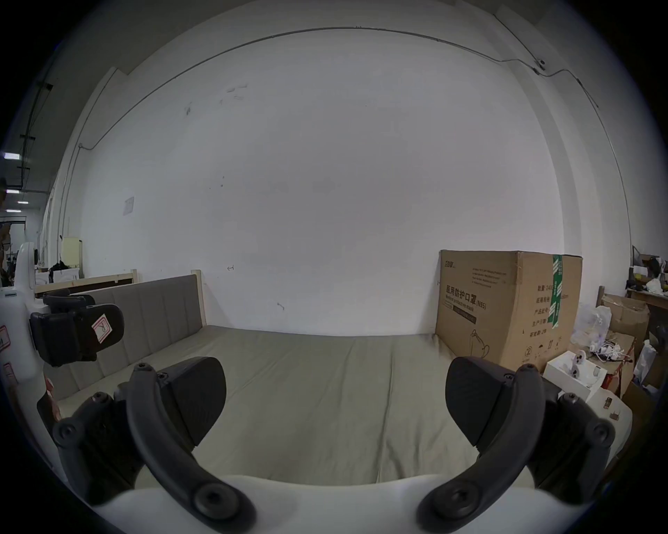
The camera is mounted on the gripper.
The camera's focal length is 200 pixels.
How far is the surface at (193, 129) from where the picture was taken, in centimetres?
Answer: About 107.4 centimetres.
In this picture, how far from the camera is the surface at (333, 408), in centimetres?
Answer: Maybe 50.2 centimetres.
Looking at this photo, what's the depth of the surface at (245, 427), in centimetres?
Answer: Somewhere near 38.6 centimetres.
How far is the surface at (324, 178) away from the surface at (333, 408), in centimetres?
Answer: About 107.8 centimetres apart.
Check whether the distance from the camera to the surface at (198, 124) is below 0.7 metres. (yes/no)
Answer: no
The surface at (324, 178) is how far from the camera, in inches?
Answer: It's 41.1 inches away.
